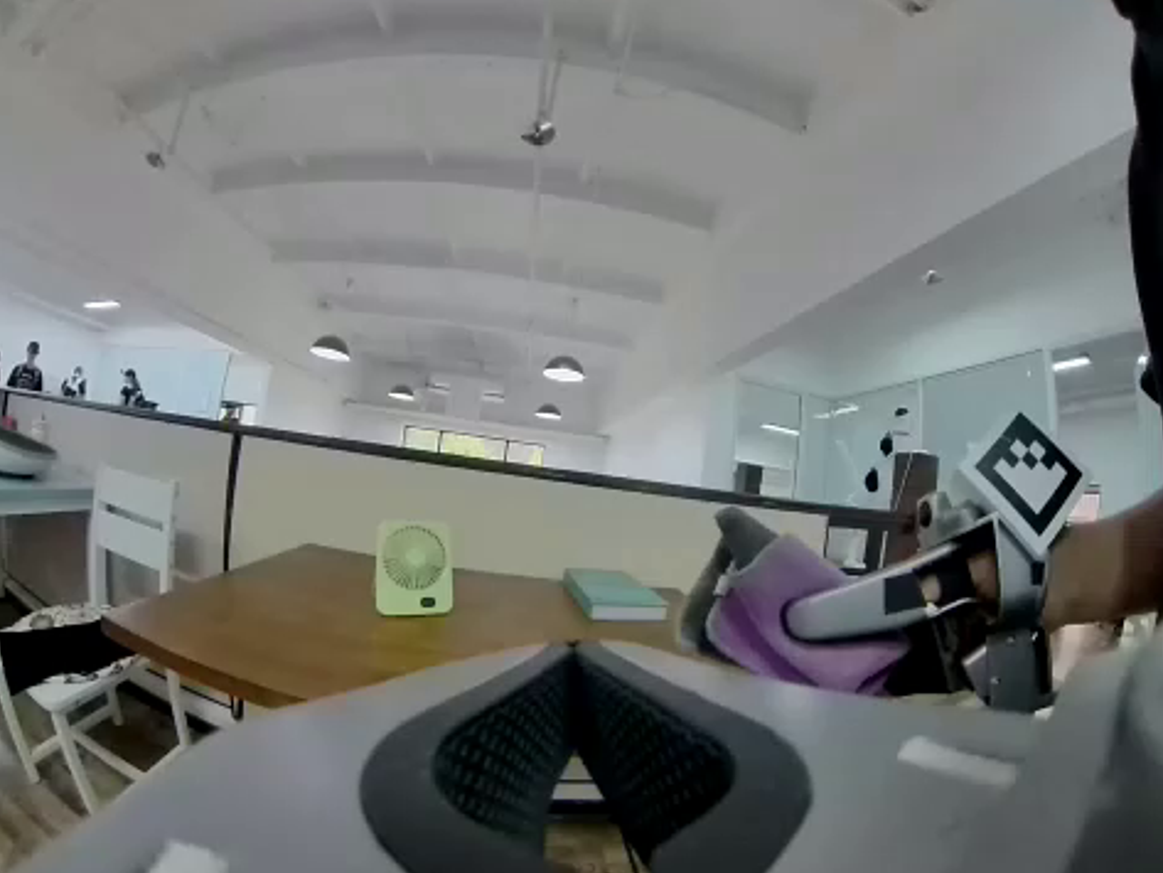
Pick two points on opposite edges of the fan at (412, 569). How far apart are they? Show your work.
Real size: about 13.1 cm
Opposite edges: (374, 569), (451, 569)
Size in pixels = 451 - 374 = 77 px
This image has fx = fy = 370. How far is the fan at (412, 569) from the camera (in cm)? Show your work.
Distance = focal length * real size / size in pixels = 370 * 13.1 / 77 = 62.9 cm
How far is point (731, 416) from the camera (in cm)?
380.5
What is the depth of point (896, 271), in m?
1.423
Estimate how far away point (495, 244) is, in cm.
389.0
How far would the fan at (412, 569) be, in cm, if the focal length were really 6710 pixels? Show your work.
Distance = focal length * real size / size in pixels = 6710 * 13.1 / 77 = 1141.6 cm
